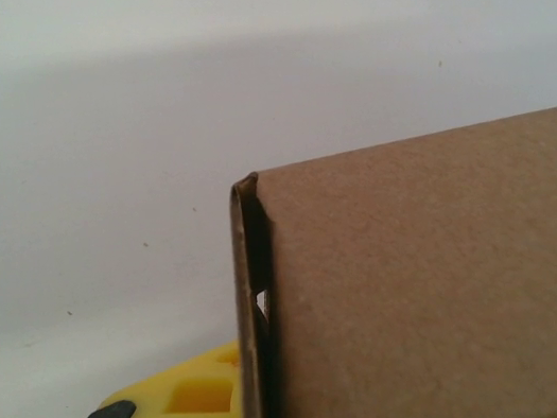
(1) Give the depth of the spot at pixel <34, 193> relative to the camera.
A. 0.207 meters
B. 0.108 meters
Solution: A.
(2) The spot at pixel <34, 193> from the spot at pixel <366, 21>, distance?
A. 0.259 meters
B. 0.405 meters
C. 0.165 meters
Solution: A.
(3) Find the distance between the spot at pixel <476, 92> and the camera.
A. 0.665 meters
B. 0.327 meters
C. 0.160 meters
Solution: B.
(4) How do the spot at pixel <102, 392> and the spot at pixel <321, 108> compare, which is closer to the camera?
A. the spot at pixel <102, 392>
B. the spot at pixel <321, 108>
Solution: A.
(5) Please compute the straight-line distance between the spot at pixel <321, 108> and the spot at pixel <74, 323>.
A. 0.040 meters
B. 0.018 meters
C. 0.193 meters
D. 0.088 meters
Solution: C.
